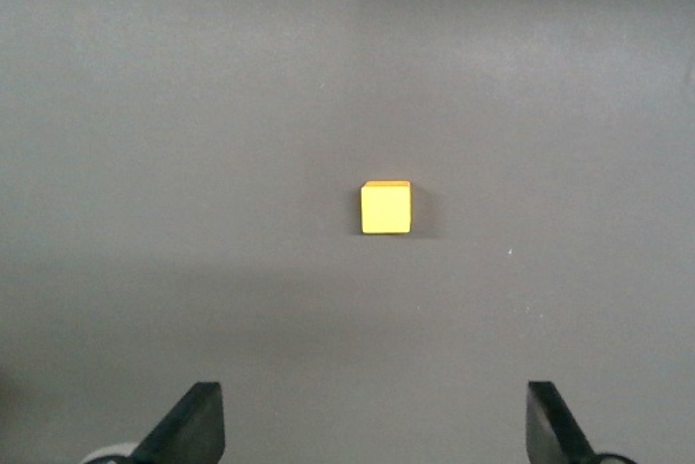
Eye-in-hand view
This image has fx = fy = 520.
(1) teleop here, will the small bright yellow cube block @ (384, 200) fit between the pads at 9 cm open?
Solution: yes
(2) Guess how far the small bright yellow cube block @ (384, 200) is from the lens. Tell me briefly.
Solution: Roughly 55.1 cm from the viewpoint.
